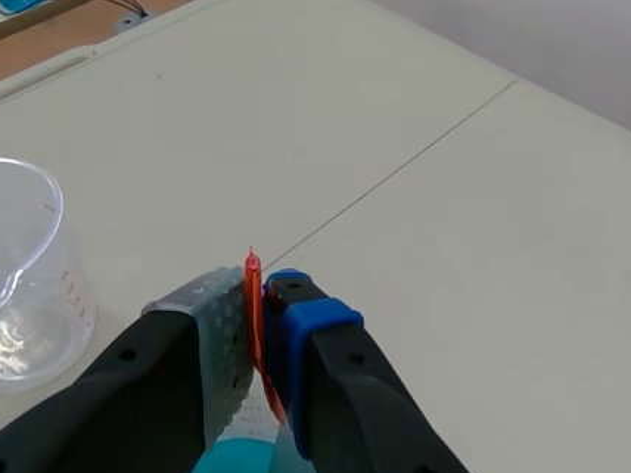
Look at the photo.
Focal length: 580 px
Question: Does the point at (559, 463) lie farther from the camera than the orange handle @ (252, 298)? Write 1 for yes and 0 for no.
Answer: 1

Question: Looking at this photo, would you say the point at (404, 439) is nearer to the camera than the point at (441, 156)? Write 1 for yes and 0 for no.
Answer: 1

Question: Does the point at (143, 215) appear closer to the camera than the point at (612, 457) in this picture? Write 1 for yes and 0 for no.
Answer: 0

Question: The point at (546, 347) is how far from the camera (mm)? Roughly is fine.
Answer: 314 mm

Question: Depth of the point at (630, 6) from the viewer (mm)? Roughly is fine.
Answer: 505 mm

